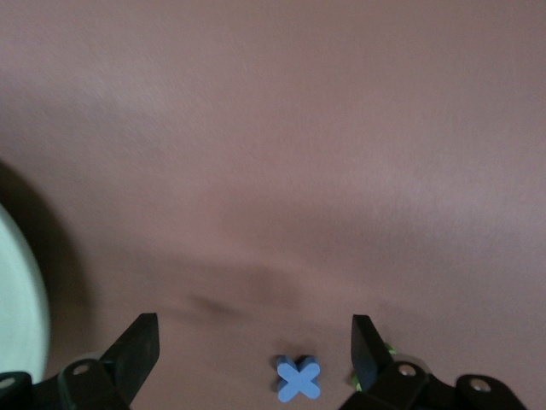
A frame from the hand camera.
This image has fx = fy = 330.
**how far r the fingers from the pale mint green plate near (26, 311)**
107 mm.

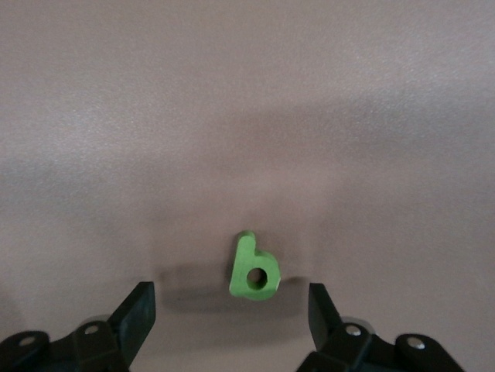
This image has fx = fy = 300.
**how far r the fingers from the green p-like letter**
35 mm.

